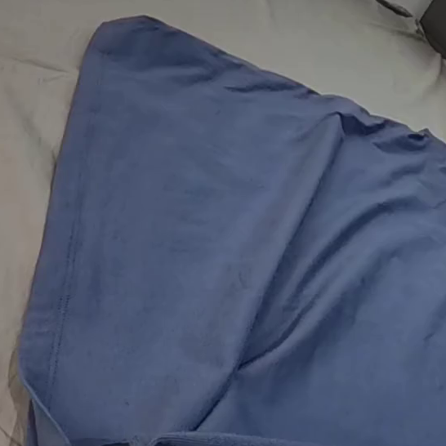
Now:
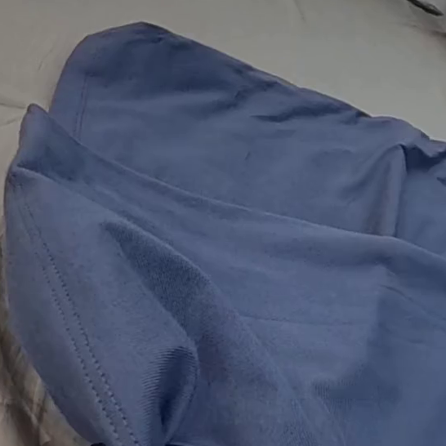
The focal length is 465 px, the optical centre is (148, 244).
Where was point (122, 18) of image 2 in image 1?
[127, 11]
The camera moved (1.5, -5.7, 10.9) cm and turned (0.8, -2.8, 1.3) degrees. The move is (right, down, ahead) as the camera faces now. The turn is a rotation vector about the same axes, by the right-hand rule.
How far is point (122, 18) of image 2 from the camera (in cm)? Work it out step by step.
In image 1: (127, 11)
Lens distortion: too large to triangulate
Depth ≈ 38.1 cm
